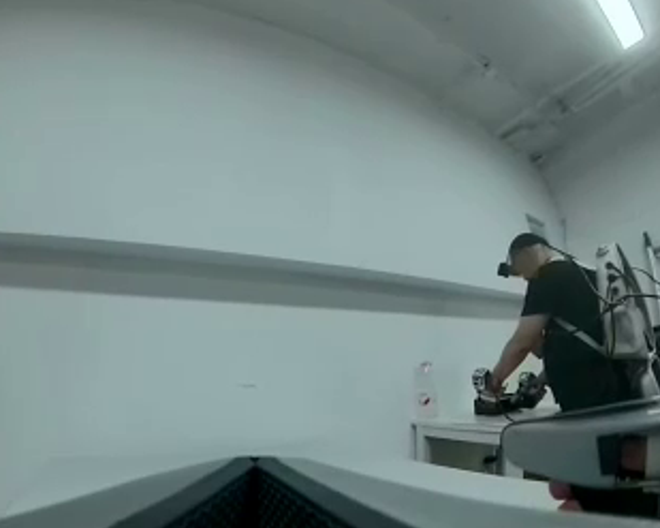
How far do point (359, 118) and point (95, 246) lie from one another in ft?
4.95

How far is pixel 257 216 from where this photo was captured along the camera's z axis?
4.008ft

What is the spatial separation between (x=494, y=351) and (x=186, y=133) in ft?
6.97

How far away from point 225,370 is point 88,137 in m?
1.02

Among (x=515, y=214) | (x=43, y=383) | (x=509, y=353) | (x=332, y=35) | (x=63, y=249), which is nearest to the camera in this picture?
(x=43, y=383)

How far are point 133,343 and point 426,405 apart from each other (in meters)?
1.36

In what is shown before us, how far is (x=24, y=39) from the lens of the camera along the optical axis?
88.1cm

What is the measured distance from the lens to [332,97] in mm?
1726

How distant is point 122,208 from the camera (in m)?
0.94

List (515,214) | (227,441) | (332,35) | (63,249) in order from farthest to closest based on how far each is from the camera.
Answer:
1. (515,214)
2. (332,35)
3. (227,441)
4. (63,249)

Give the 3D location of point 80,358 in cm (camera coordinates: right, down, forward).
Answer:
(-79.8, 30.1, 80.9)

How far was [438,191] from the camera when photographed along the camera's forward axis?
1.97m

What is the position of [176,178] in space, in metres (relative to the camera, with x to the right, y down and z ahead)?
(-0.554, -0.330, 1.087)

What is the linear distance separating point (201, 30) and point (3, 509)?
2.23m

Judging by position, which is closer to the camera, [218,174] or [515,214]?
[218,174]

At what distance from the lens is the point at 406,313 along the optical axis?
1.67 meters

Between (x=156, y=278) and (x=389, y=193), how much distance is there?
1.21 m

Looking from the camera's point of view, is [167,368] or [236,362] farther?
[236,362]

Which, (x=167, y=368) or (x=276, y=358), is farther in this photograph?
(x=276, y=358)

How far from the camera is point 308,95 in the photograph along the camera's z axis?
1633 millimetres

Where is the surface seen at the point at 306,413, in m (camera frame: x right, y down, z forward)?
(-0.076, 0.594, 1.206)

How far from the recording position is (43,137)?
84.3 centimetres

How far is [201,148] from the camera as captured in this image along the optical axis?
3.889 ft
